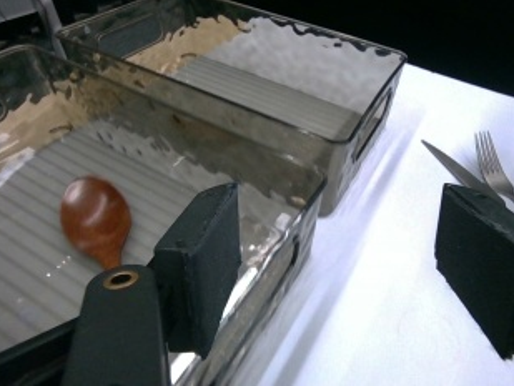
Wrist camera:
- What depth would a depth sensor at the camera report for the small reddish-brown wooden spoon? No need to be exact.
- 0.24 m
- What depth would a depth sensor at the camera report for the metal fork? No need to be exact.
- 0.32 m
- The small reddish-brown wooden spoon less wide than 0.11 m?
- yes
- Estimate the true distance between the small reddish-brown wooden spoon near (97,220) and the metal fork near (506,182). No need to be exact.
- 0.33 m
